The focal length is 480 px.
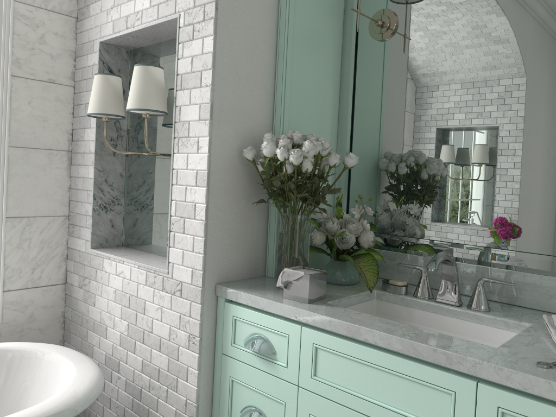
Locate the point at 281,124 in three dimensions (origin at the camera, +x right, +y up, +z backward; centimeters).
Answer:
(2, 28, -213)

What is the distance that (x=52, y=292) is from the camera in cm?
268

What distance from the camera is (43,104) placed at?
2593mm

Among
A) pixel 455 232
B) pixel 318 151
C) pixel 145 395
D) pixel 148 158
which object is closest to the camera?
pixel 318 151

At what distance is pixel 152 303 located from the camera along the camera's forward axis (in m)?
2.15

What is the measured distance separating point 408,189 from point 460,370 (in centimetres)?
103

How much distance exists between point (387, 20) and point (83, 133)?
1688 mm

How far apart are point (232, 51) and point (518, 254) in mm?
1384

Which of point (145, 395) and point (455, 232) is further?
point (145, 395)

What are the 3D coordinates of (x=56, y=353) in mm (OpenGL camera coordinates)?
(-987, -736, -2147)

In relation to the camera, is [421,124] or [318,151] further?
[421,124]

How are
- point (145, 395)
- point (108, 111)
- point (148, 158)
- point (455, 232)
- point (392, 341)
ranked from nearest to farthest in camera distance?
point (392, 341)
point (455, 232)
point (145, 395)
point (108, 111)
point (148, 158)

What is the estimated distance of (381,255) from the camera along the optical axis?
225 centimetres

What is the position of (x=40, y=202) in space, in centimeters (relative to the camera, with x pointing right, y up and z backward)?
(-129, -8, -261)

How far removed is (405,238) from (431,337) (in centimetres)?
79

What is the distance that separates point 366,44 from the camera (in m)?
2.35

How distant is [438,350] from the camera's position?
1326mm

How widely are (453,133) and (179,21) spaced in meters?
1.26

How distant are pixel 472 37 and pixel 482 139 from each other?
43 cm

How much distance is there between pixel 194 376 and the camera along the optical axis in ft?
6.36

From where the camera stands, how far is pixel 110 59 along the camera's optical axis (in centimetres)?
256

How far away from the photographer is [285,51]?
2.12m

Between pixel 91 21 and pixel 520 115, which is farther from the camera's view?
pixel 91 21
